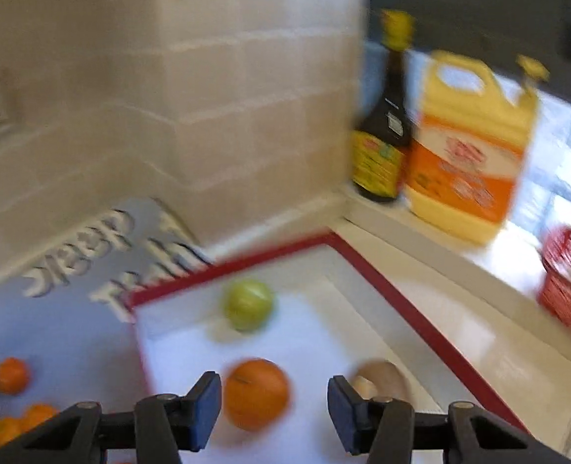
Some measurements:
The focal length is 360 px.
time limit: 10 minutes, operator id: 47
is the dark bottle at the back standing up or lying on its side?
the dark bottle is standing upright.

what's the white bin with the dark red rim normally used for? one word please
storage

How far does the yellow jug located at <467, 150> lie from the point of view of this shot, in cm?
38.7 centimeters

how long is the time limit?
the time limit is 10 minutes.

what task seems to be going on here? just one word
sorting

